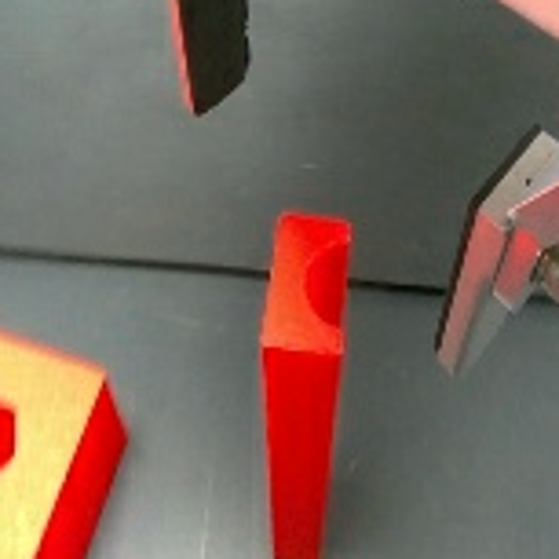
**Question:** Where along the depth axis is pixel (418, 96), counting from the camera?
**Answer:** 330 millimeters.

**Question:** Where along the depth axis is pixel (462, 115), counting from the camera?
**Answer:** 330 millimeters.

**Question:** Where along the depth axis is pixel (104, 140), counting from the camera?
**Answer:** 350 millimeters.

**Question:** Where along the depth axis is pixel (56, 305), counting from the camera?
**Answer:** 354 millimeters.

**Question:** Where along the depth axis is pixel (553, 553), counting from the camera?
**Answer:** 279 millimeters.

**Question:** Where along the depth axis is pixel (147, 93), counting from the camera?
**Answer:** 344 millimeters.

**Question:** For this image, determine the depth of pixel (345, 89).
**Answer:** 333 millimeters.

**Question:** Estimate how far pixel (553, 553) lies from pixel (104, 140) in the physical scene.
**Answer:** 304 millimeters.

